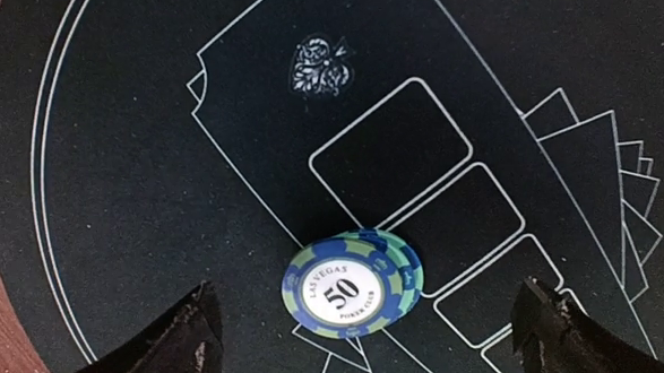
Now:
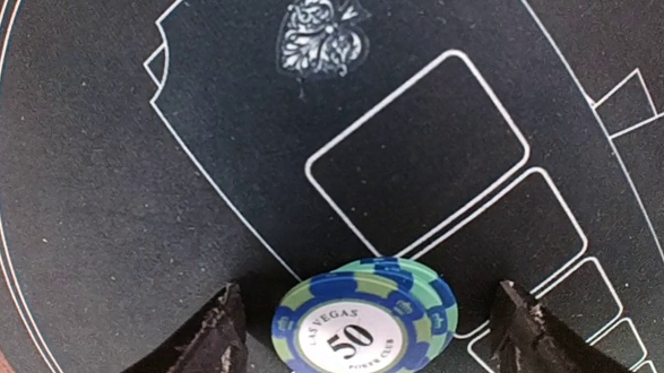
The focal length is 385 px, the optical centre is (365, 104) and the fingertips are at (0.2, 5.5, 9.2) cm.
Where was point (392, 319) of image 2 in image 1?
[372, 274]
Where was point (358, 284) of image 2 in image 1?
[347, 245]
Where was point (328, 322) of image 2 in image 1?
[325, 277]
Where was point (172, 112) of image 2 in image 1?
[209, 121]
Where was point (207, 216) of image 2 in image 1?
[233, 199]
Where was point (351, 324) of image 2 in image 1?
[342, 279]
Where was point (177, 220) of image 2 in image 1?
[209, 203]
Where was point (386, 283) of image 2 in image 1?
[367, 245]
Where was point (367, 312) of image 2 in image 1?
[353, 268]
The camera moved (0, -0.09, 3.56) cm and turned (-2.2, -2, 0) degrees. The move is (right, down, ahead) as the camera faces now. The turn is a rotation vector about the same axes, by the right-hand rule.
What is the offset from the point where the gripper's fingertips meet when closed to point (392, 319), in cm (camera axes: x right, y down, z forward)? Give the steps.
Same point in image 1: (372, 274)
Lens distortion: too large to triangulate
Depth by eye ≈ 8.1 cm
Right of the camera ≈ 0.7 cm
Down from the camera ≈ 5.1 cm
Offset = (right, down, depth) - fingertips = (0.7, 5.1, 8.1) - (0.2, 5.5, 9.2) = (0.5, -0.4, -1.1) cm
Between the fingers? yes
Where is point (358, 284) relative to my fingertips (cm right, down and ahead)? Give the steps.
Same point in image 1: (347, 245)
Lens distortion: large, but it mostly cancels out here
With the camera's turn undone = (347, 245) rotated by (2.2, 2, 0) degrees = (361, 228)
Disparity in y = 228 - 284 = -56 px
Pixels from centre = 228 - 104 = 124 px
Depth = (focal length * move down - pixels from centre * move ahead) / disparity = (385 * (-0.09) - 124 * 3.56) / (-56) = (-34.65 - 441.44) / (-56) = -476.09 / (-56) = 8.5 cm
Right of the camera ≈ -0.2 cm
Down from the camera ≈ 4.3 cm
Offset = (right, down, depth) - fingertips = (-0.2, 4.3, 8.5) - (0.2, 5.5, 9.2) = (-0.4, -1.2, -0.7) cm
Between the fingers? maybe
